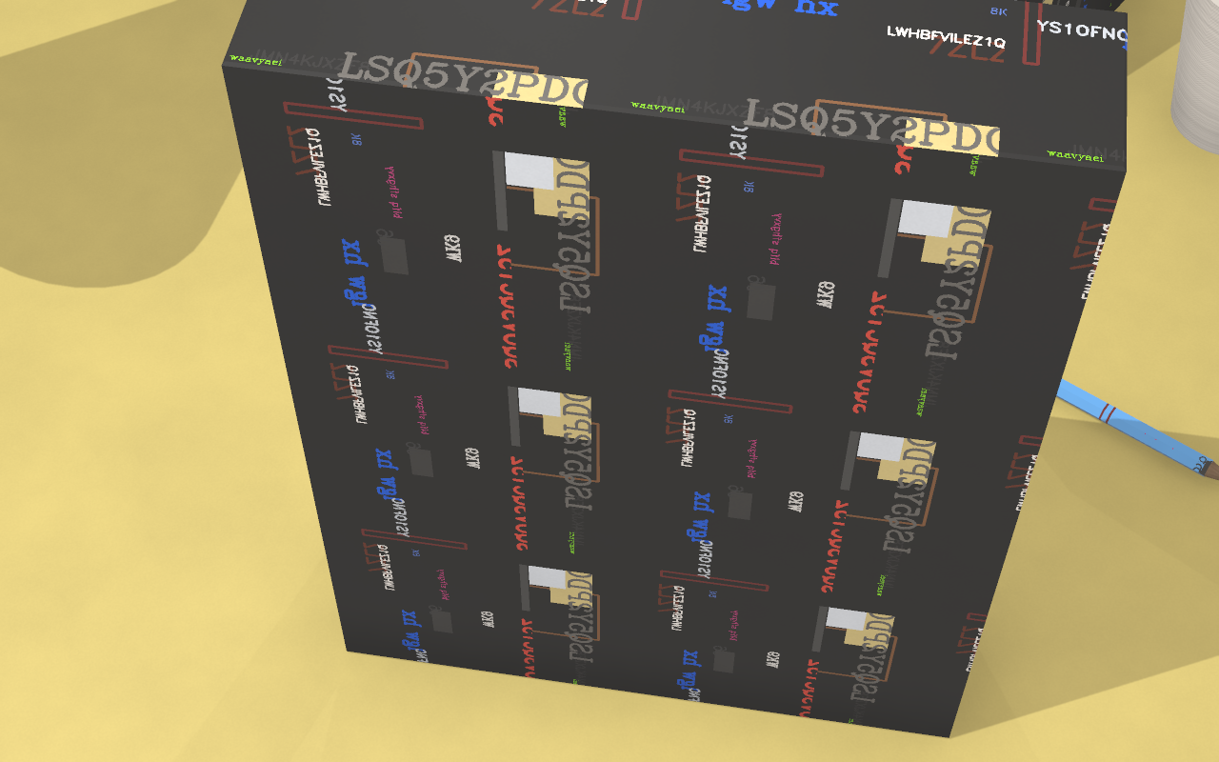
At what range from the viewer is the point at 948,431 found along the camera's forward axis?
1.789 feet

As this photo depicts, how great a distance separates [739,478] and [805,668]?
11.1 centimetres

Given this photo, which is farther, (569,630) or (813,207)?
(569,630)

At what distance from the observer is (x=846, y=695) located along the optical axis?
0.675 meters

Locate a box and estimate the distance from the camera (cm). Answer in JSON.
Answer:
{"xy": [679, 324], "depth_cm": 52.6}

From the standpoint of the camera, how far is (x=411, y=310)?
54.0cm

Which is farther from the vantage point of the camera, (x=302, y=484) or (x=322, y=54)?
(x=302, y=484)

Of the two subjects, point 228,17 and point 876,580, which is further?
point 228,17

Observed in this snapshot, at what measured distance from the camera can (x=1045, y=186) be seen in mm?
463

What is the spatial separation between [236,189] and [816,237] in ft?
1.338

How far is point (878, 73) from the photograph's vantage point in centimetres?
47.2

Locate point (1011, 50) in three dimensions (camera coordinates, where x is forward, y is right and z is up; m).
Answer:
(0.477, 0.097, 0.079)

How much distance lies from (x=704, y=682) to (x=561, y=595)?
2.63 inches

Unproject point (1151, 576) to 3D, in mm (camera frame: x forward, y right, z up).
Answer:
(727, 198, -72)

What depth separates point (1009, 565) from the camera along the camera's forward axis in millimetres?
730

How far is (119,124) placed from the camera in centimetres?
86.0

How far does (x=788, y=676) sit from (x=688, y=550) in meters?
0.081

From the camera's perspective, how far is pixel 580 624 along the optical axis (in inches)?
26.16
